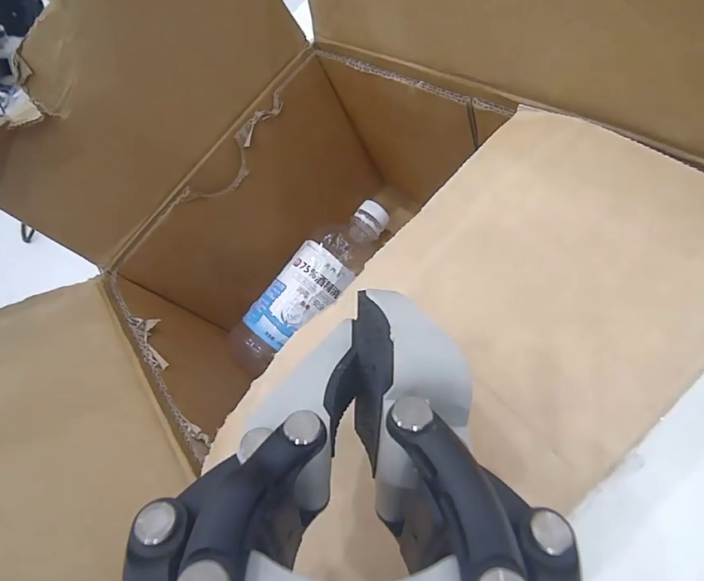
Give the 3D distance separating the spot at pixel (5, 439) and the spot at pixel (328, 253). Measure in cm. 24
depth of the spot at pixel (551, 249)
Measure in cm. 15
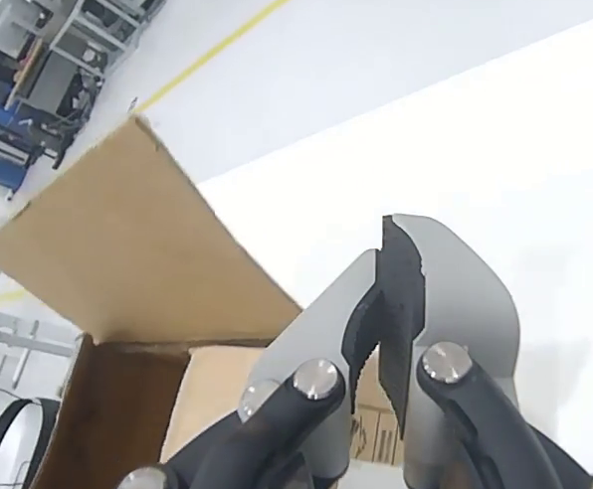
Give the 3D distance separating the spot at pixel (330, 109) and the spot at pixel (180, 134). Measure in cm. 142
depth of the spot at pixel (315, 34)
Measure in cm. 211
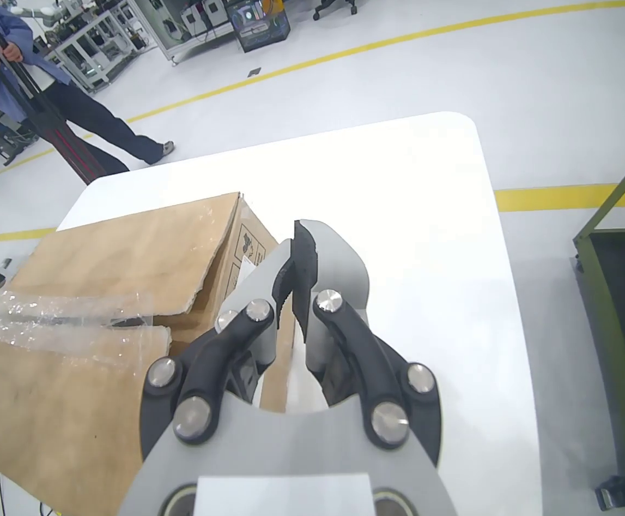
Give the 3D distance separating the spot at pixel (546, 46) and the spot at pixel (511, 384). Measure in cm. 189
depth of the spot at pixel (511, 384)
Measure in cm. 24
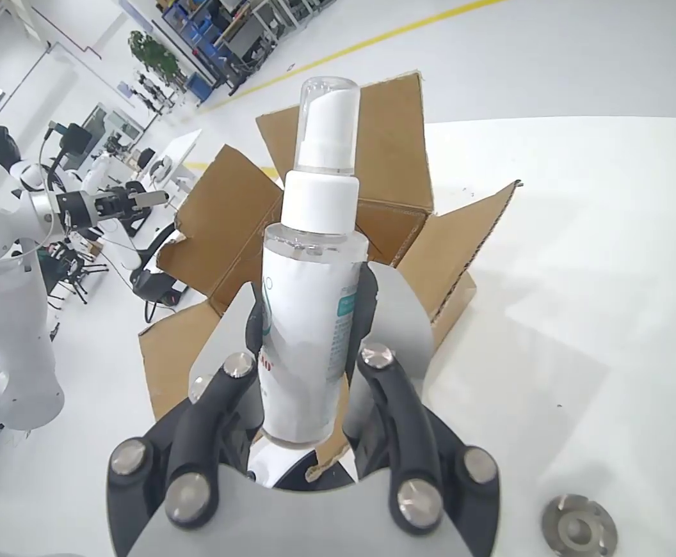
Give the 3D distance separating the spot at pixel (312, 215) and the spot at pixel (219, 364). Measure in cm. 6
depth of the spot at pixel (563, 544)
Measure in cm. 24
